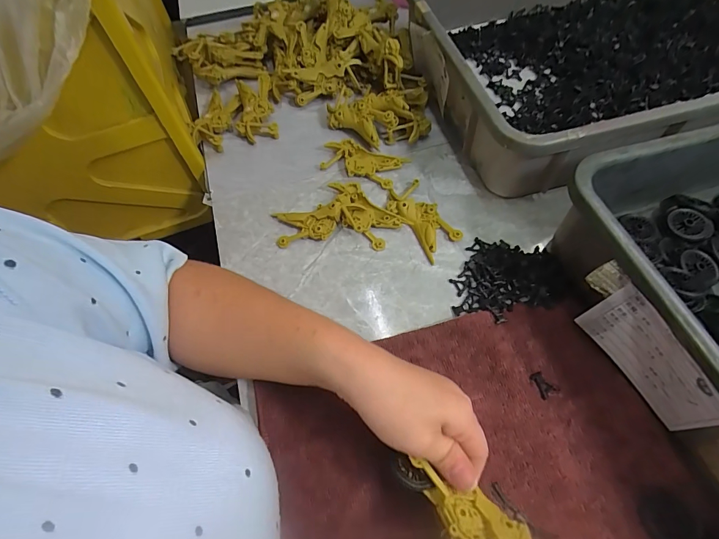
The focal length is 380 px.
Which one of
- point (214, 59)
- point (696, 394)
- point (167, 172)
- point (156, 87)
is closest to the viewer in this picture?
point (696, 394)

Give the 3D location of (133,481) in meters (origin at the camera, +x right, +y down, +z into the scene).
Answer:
(-0.108, 0.102, 0.183)

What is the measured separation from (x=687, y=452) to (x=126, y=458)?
379 mm

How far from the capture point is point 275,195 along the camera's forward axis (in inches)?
18.35

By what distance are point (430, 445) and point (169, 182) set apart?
457 mm

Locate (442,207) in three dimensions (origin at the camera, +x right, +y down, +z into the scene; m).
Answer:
(0.096, -0.072, 0.441)

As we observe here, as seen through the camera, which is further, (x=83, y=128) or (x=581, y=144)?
(x=83, y=128)

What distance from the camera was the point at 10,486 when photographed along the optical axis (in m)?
0.148

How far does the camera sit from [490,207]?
436mm

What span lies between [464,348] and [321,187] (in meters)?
0.248

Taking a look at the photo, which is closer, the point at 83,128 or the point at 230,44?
the point at 83,128

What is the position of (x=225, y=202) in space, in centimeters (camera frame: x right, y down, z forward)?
(-16.1, -8.1, 46.1)

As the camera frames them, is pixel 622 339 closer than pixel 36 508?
No

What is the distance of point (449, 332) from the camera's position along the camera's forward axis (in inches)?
13.87

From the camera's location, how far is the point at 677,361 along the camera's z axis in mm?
271

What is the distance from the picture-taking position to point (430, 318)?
37.2 centimetres

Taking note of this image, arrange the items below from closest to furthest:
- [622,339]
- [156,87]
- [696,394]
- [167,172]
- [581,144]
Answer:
[696,394] → [622,339] → [581,144] → [156,87] → [167,172]

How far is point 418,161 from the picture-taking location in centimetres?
46.8

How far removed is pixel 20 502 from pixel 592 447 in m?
0.357

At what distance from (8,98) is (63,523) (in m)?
0.334

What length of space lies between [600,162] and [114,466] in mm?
399

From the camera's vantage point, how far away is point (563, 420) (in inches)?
12.34

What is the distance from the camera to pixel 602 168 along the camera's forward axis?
329 mm
